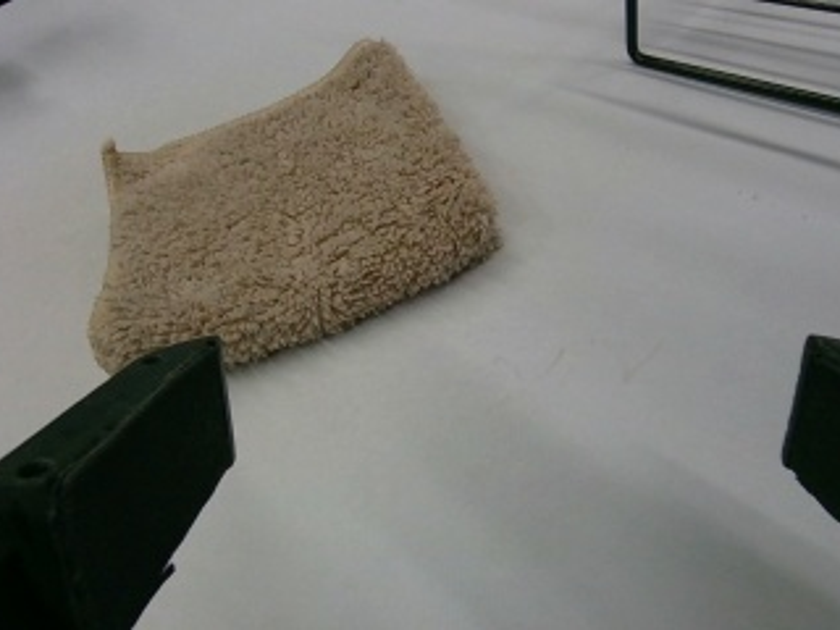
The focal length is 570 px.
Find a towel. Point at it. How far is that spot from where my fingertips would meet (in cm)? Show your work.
Where the fingertips would meet: pixel (498, 348), depth ≈ 11.2 cm
Towel: pixel (292, 219), depth ≈ 19.3 cm
Forward = object depth - fingertip depth = 19.3 - 11.2 = 8.1 cm
Right of the fingertips ≈ -6.3 cm
Down from the fingertips ≈ -3.9 cm
Distance = √(forward² + right² + down²) = √(8.1² + (-6.3)² + (-3.9)²) = 11.0 cm
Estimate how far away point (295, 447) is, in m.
0.156
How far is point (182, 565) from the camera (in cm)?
14.2
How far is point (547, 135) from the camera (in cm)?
21.5
